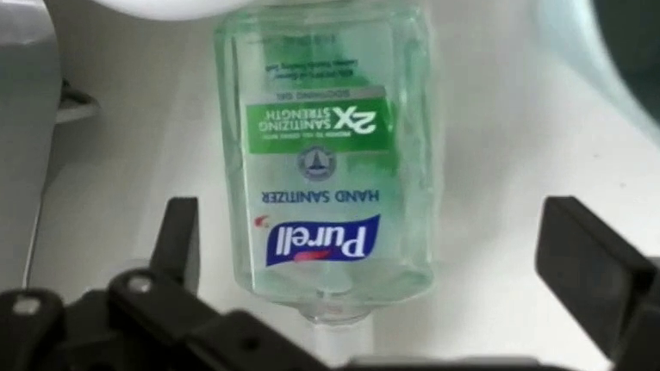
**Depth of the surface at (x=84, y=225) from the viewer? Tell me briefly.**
Estimated at 26.8 cm.

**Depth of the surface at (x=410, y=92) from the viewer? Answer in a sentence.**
The surface at (x=410, y=92) sits about 20.4 cm away.

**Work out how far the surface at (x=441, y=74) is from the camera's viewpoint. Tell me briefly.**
Close to 23.7 cm.

